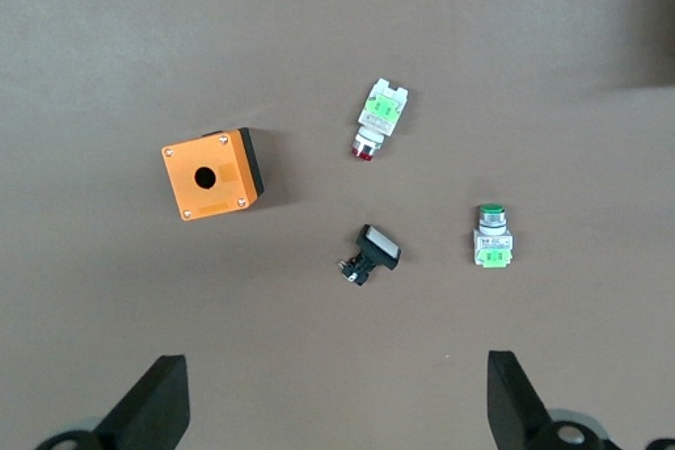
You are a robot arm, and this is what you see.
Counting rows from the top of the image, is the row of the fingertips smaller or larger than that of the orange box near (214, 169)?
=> larger
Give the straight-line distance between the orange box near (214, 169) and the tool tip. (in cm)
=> 36.8
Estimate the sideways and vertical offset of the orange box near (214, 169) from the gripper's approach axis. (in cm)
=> 14.6 left, 3.5 up
